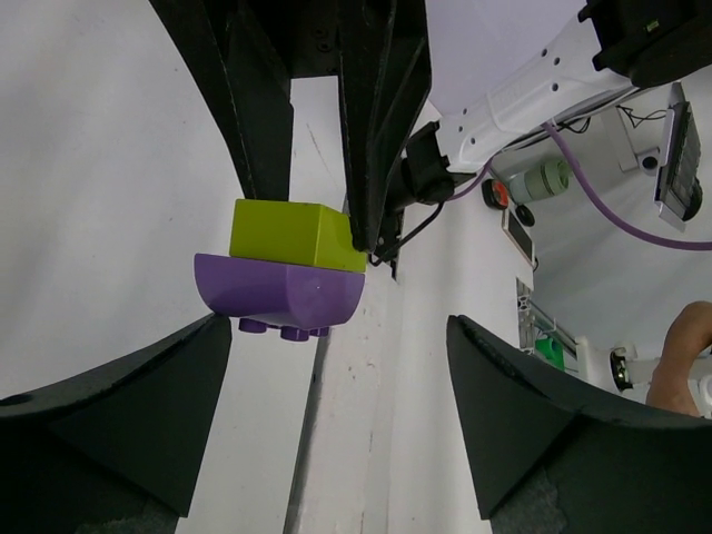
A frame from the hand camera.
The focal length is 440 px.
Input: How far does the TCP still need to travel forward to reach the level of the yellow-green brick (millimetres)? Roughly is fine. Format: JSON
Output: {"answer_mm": 10}
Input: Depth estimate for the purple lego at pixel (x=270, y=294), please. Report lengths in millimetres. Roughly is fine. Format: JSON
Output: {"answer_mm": 118}
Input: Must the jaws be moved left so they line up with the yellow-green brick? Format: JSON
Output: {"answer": true}
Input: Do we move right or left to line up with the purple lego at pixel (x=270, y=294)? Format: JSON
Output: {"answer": "left"}
